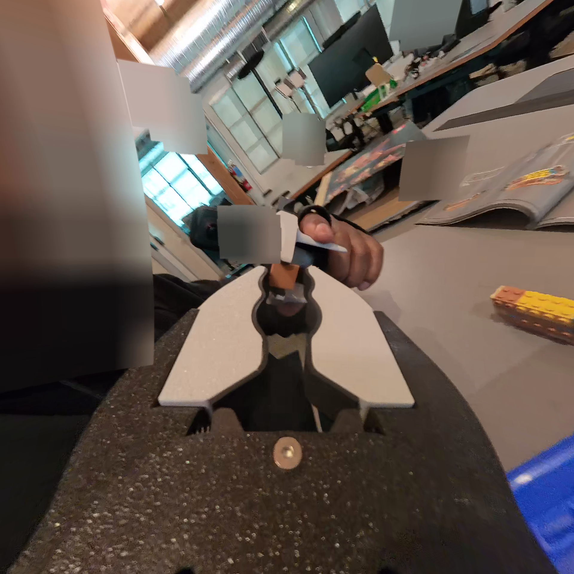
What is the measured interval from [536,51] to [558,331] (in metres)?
3.005

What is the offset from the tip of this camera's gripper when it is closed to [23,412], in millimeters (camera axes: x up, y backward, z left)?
(-109, -48, 210)

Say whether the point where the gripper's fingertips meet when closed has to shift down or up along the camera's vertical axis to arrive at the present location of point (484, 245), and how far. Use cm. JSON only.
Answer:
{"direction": "up", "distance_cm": 4.1}

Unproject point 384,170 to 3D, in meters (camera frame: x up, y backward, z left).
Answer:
(0.294, -0.607, -0.246)

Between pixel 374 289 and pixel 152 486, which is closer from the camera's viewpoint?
pixel 152 486

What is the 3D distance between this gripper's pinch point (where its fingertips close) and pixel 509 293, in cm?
19.7

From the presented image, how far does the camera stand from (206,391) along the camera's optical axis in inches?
2.56

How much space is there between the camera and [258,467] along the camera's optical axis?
4.7 cm

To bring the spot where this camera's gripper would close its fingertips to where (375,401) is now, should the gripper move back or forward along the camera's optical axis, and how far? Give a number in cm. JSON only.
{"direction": "back", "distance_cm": 8.0}

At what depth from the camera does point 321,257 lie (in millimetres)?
204

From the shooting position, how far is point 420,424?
59 mm

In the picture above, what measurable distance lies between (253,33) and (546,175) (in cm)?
572.1

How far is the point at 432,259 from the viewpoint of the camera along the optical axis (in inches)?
12.92

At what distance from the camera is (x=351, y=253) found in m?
0.214

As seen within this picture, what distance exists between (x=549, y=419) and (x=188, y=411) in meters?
0.230

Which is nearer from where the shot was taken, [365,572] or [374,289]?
[365,572]

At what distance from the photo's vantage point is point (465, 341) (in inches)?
9.00

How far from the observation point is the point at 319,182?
6.408 ft

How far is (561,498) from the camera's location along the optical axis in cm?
9.3

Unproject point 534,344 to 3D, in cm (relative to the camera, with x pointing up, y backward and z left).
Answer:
(-4.7, -19.4, -19.9)

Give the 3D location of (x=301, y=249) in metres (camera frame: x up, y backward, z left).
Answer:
(0.030, -0.193, -0.012)

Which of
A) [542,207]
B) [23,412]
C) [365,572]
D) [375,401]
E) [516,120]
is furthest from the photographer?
[516,120]

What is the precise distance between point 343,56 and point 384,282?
18.167ft

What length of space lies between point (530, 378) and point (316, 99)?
6245mm

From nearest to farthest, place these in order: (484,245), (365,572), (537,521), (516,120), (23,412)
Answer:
(365,572), (537,521), (23,412), (484,245), (516,120)

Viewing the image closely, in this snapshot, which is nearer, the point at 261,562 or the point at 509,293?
the point at 261,562

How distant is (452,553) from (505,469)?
182 millimetres
